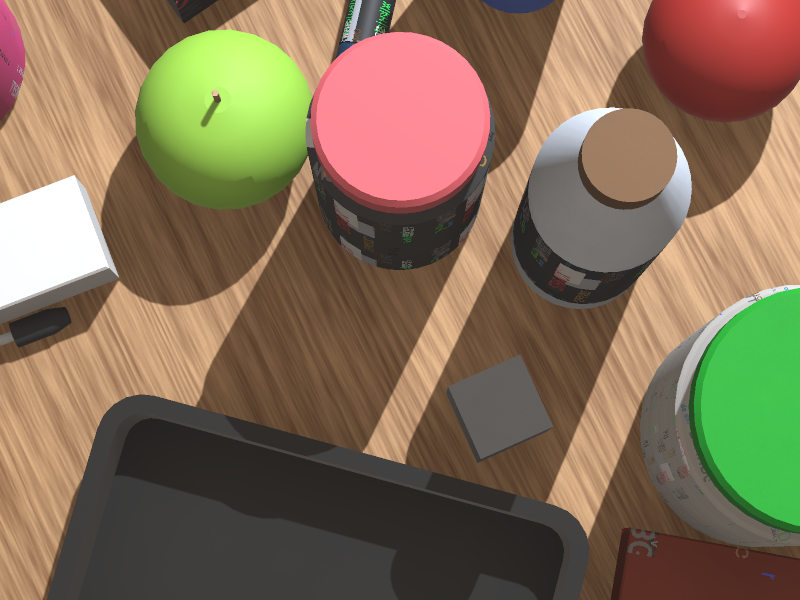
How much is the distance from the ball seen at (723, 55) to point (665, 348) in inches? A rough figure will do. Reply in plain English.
It's about 5 in.
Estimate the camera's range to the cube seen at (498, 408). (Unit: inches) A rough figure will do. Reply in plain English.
About 27 in.
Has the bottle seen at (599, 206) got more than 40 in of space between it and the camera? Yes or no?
no
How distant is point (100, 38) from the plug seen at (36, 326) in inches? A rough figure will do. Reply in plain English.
The distance is about 5 in.
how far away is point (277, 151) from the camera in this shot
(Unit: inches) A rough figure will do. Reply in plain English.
27 in or so.
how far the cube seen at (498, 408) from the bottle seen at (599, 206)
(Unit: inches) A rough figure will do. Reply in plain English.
5 in or so.
